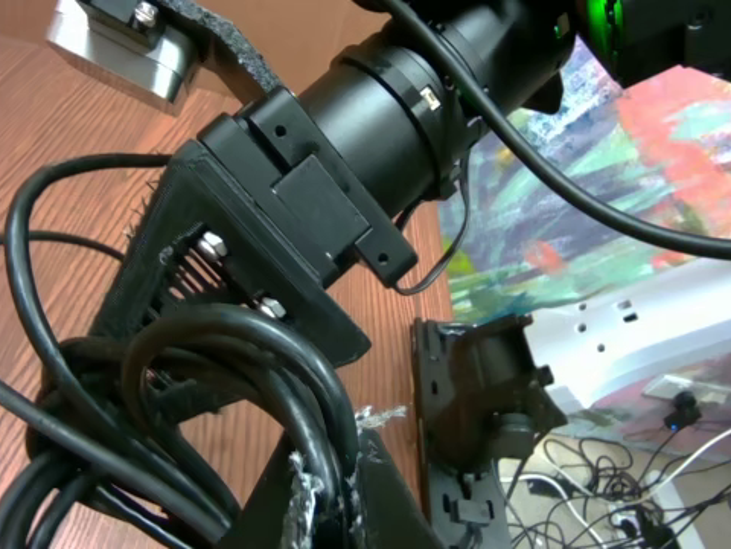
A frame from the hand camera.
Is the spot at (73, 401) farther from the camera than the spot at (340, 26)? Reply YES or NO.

NO

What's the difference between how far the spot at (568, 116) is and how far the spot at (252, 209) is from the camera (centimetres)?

By about 72.6 cm.

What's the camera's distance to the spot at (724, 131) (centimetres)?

Approximately 85.2 cm.

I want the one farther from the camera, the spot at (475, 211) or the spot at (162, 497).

The spot at (475, 211) is more distant.

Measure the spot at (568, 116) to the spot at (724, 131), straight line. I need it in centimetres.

That's roughly 26.4 cm.

